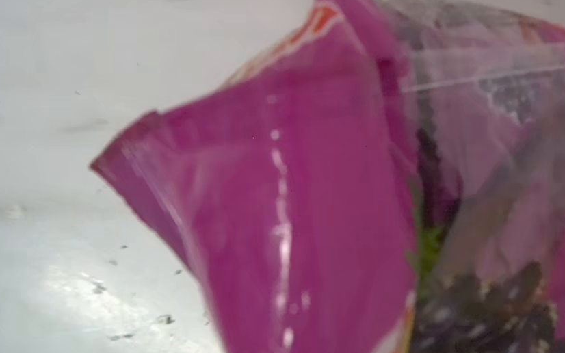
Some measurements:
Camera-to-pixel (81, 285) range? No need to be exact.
8 inches.
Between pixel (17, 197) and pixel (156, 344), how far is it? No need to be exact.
3 inches.
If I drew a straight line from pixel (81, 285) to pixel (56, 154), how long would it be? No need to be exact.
2 inches.
